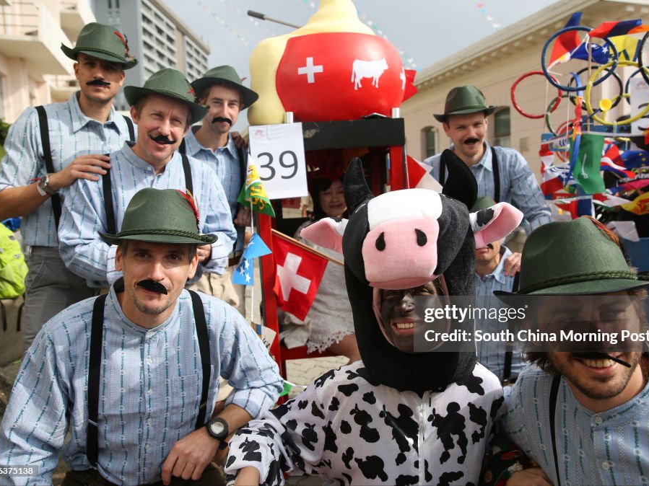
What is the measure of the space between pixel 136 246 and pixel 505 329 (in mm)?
1333

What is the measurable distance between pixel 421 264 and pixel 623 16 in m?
12.0

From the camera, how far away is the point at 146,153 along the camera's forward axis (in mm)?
2477

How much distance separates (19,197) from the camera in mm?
2481

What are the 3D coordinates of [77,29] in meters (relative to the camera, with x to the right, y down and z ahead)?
(-12.80, -11.11, 26.24)

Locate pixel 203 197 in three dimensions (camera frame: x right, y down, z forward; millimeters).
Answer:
(-643, -244, 2664)

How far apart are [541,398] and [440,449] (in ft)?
1.06

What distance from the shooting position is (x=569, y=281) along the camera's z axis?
117 cm

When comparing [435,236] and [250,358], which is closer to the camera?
[435,236]

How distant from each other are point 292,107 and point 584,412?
220 centimetres

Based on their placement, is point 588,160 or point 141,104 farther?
point 588,160

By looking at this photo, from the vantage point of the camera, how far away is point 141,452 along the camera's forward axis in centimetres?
192

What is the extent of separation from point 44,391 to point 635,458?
1.86m

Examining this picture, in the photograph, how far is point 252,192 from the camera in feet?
8.85

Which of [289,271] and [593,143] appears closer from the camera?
[289,271]

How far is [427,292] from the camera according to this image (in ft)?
4.43

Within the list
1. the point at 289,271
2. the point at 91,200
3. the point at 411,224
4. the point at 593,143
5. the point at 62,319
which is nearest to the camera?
the point at 411,224

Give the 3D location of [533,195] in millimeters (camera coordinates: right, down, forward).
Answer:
(1361, -308, 3193)

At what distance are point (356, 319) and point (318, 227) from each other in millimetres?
343

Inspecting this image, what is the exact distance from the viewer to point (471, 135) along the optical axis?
3.12 metres

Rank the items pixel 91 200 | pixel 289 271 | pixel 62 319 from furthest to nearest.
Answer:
pixel 289 271 > pixel 91 200 > pixel 62 319

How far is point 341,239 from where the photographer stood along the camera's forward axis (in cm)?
165

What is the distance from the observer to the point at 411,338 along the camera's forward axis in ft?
4.47
